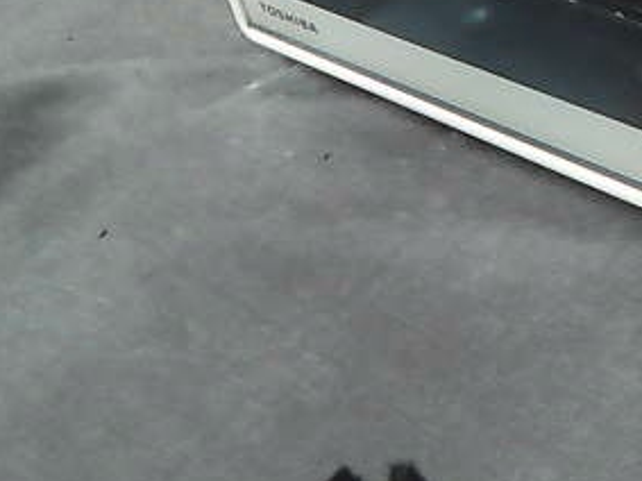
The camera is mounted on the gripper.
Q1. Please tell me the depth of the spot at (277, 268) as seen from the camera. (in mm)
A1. Approximately 486 mm.

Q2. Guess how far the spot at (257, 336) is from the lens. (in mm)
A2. Approximately 465 mm.

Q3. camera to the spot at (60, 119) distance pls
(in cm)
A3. Approximately 59.7 cm.

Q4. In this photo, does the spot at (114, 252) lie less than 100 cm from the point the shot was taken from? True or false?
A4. True.

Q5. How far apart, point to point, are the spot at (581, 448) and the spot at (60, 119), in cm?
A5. Approximately 35.7 cm.

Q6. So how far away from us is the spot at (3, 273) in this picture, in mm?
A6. Approximately 529 mm.

